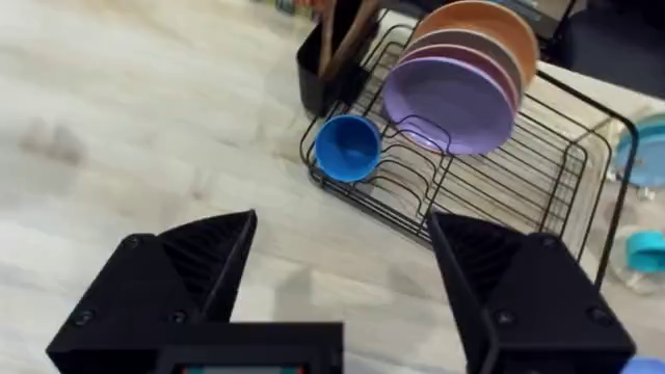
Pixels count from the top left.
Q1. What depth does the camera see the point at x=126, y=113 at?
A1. around 53.6 cm

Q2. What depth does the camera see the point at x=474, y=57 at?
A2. around 43.9 cm

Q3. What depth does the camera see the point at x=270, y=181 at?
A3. around 53.8 cm

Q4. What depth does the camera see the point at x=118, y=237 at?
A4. around 49.1 cm

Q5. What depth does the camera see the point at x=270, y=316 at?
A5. around 48.8 cm

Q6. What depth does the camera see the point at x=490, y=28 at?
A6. around 50.3 cm

